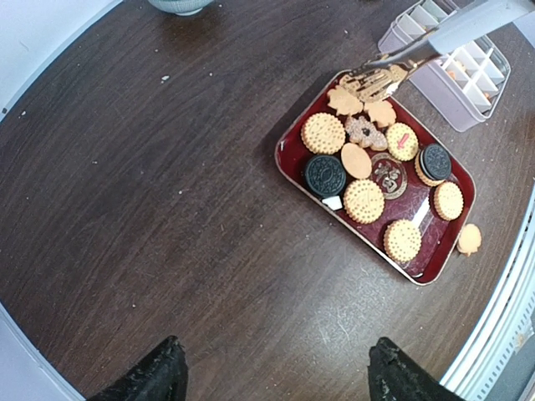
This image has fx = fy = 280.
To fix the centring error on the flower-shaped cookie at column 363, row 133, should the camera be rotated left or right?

right

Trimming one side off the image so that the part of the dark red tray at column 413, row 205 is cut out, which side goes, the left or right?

right

